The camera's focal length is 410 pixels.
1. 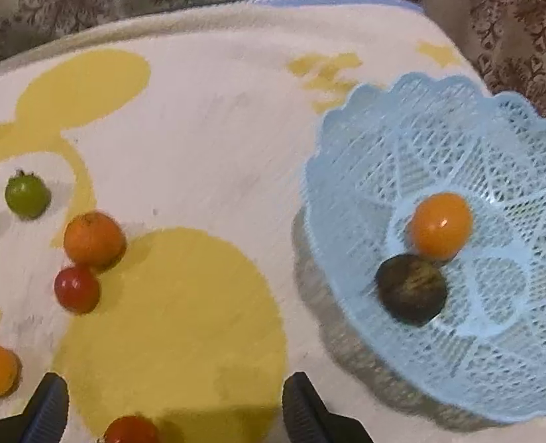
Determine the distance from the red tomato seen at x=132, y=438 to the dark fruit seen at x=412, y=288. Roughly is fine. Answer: 6in.
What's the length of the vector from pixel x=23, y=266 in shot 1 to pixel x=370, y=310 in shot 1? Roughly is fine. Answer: 9in.
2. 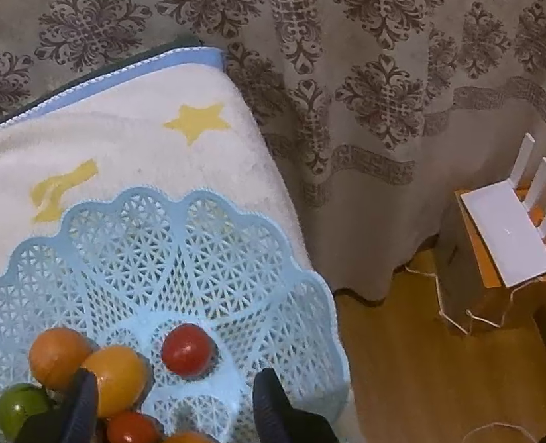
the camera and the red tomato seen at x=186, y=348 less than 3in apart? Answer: No.
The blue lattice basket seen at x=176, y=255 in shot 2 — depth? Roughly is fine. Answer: 9in.
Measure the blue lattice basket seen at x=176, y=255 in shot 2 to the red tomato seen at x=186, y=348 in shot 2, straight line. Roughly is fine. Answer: 2in.
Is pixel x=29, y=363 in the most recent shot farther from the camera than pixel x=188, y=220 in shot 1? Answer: No.
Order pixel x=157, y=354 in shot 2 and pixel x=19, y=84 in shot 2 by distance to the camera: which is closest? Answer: Pixel x=157, y=354 in shot 2.
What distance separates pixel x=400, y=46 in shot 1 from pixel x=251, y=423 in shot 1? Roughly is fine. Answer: 14in.
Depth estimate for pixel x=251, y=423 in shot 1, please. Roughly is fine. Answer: 8in.
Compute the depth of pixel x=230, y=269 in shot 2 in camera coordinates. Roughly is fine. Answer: 9in.
